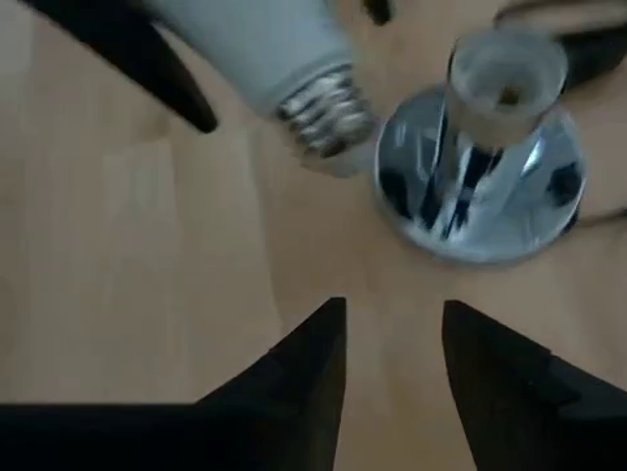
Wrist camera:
| the silvery socket disc at x=482, y=170 vs the surface at x=62, y=122 nearer | the silvery socket disc at x=482, y=170 |
| the surface at x=419, y=169 z-depth | 198 mm |
| the surface at x=106, y=161 camera depth | 257 mm |
| the surface at x=230, y=343 depth value | 208 mm |
| camera range to the surface at x=336, y=348 | 82 mm |
| the surface at x=325, y=258 farther than the surface at x=507, y=431 by | 150 mm |
| the surface at x=419, y=169 → the surface at x=336, y=348 length | 136 mm |
